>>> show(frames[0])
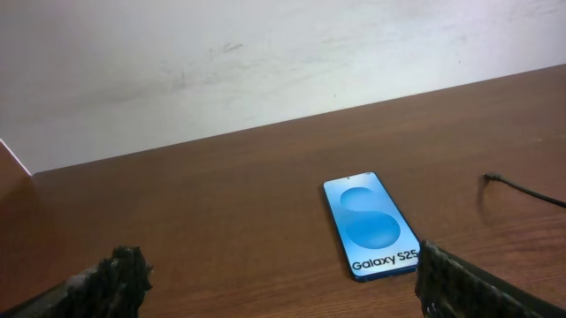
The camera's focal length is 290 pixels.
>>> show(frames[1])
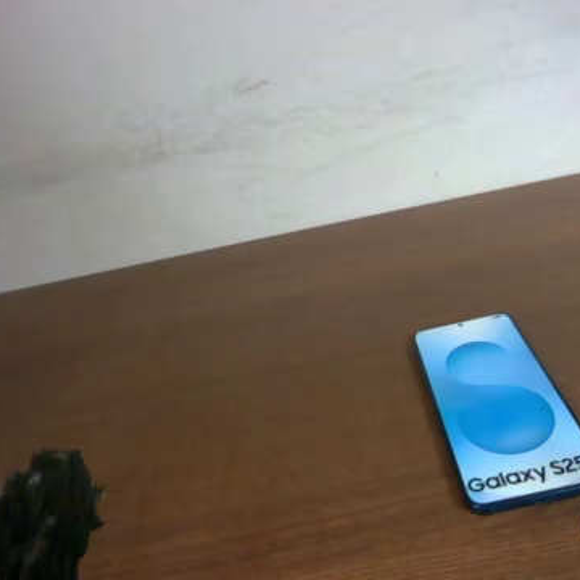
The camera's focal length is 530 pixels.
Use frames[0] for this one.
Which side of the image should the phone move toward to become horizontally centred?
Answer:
left
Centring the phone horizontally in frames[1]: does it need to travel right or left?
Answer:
left
